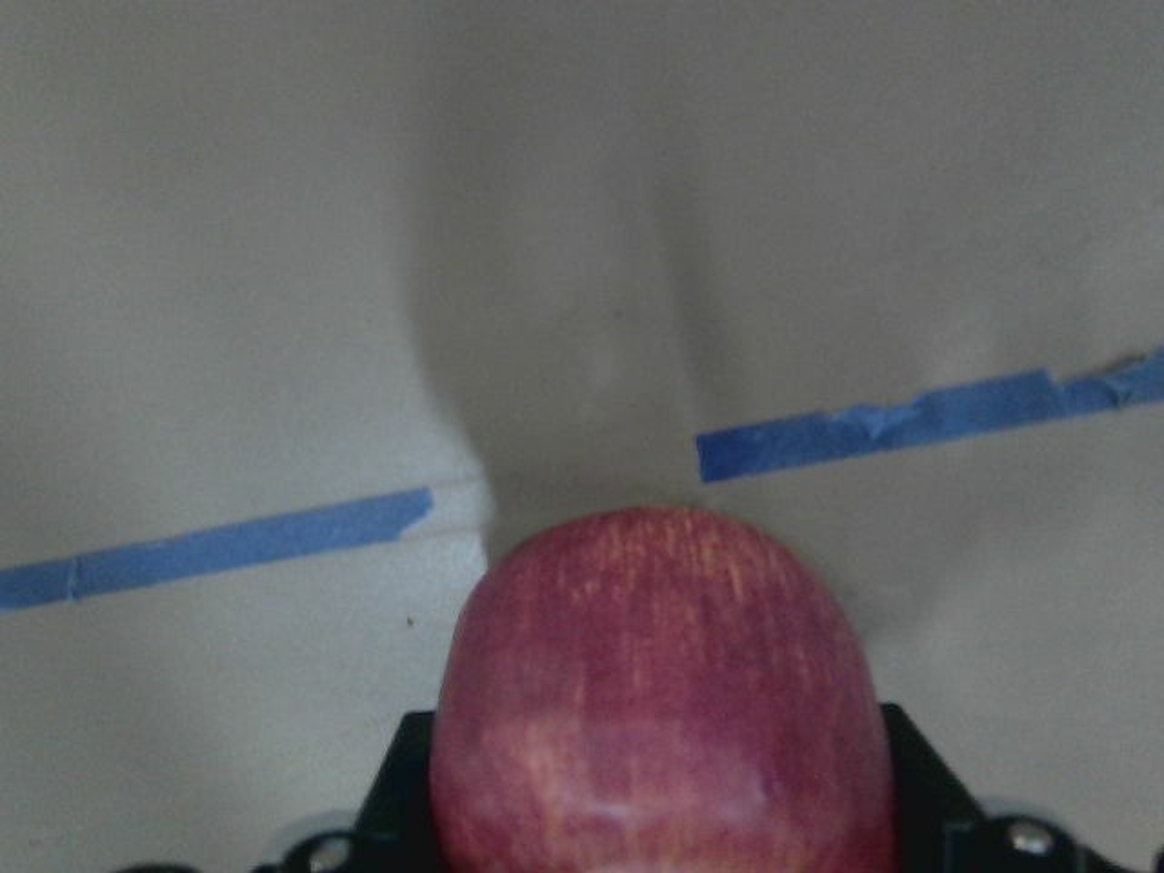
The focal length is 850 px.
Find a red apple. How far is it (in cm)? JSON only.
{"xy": [662, 708], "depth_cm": 11.6}
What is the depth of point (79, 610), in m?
0.18
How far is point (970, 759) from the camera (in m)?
0.17
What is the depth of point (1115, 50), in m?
0.12
